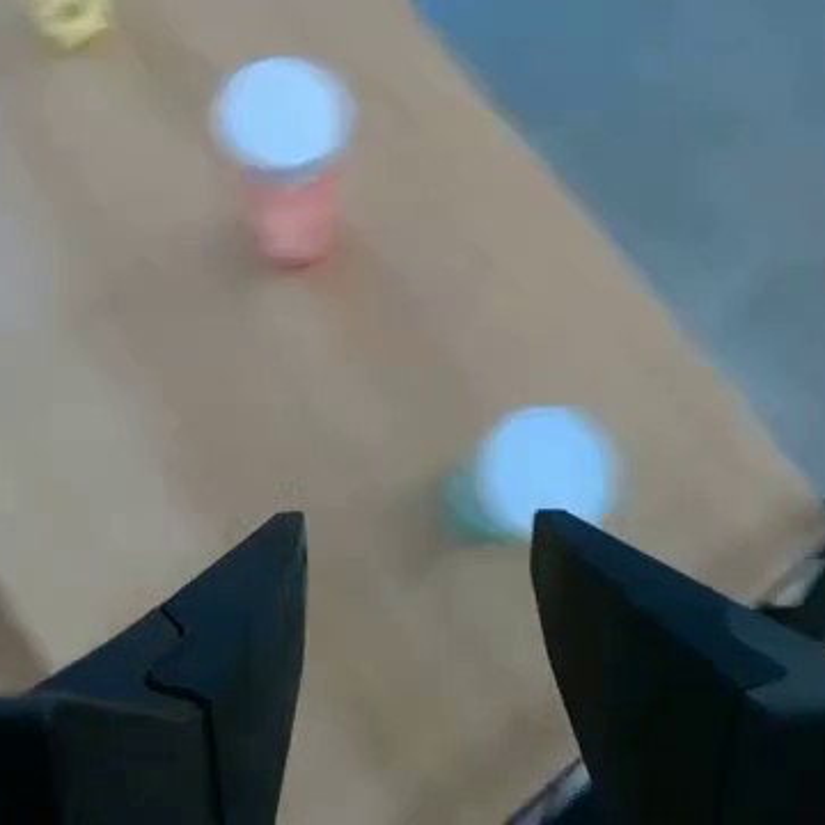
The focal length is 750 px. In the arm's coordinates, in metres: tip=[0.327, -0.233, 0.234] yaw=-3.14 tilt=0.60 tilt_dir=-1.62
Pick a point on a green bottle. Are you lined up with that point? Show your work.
Green bottle: at (532, 477)
Spot straight below the gripper: (388, 565)
Gap right in the picture: about 0.024 m
Gap up in the picture: about 0.015 m
Picture right, in the arm's axes = (cos(yaw), sin(yaw)) = (cos(-3.14), sin(-3.14)) = (-1.000, -0.002)
Picture up, in the arm's axes = (-sin(yaw), cos(yaw)) = (0.002, -1.000)
Move = gap right * picture right + gap up * picture up = 0.024 * (-1.000, -0.002) + 0.015 * (0.002, -1.000) = (-0.024, -0.015) m
New position = tip + move = (0.327, -0.233) + (-0.024, -0.015) = (0.303, -0.248) m
Distance to move = sqrt((-0.024)^2 + (-0.015)^2) = 0.028 m
Lined up (within 0.02 m)? 0.028 >= 0.02, so no
